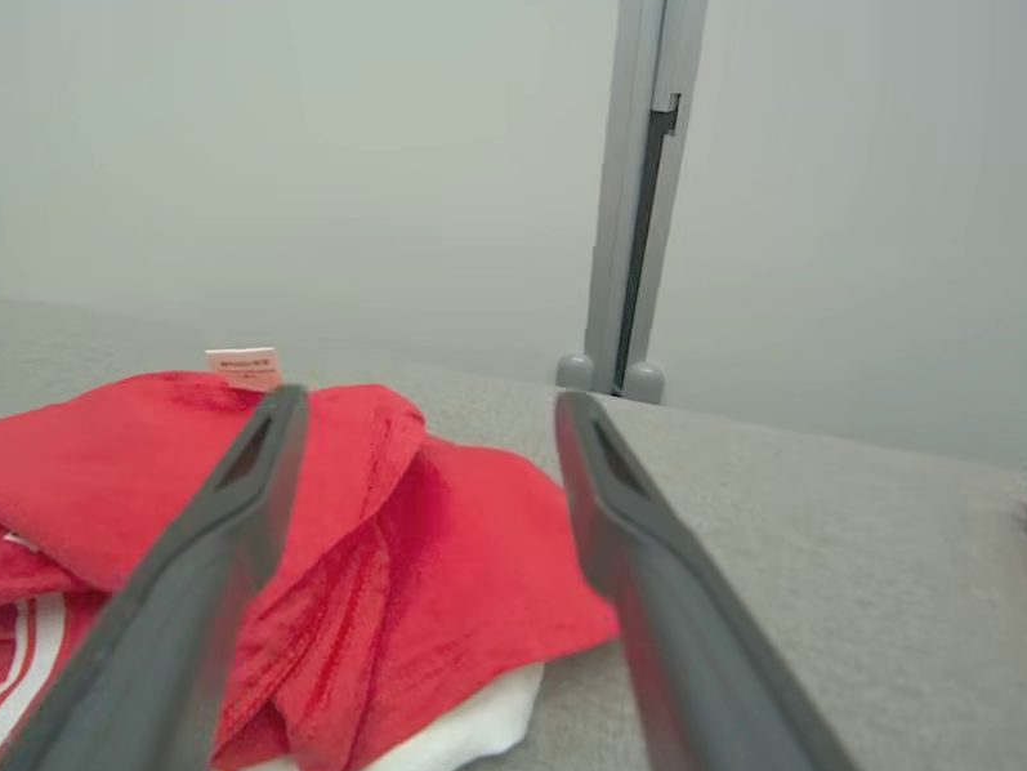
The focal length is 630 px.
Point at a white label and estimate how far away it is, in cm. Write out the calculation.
Position in the image: (250, 375)
Edges: (211, 370), (278, 370)
Size in pixels = 278 - 211 = 67 px
Physical size ≈ 2.6 cm
Distance from the camera = focal length · physical size / size in pixels = 630 · 2.6 / 67 = 24.4 cm
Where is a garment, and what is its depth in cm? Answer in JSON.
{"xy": [422, 597], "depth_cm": 20.3}
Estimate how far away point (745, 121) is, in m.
0.51
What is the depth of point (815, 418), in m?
0.59
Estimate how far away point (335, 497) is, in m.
0.21
